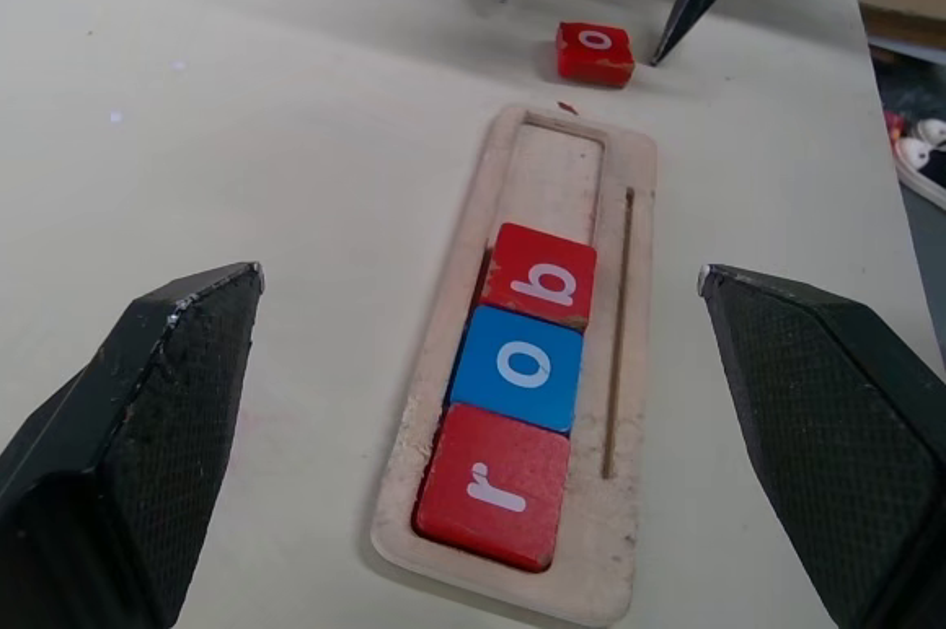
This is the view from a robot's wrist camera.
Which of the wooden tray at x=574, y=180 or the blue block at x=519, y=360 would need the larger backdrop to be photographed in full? the wooden tray
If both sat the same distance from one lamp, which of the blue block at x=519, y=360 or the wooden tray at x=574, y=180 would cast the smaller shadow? the blue block
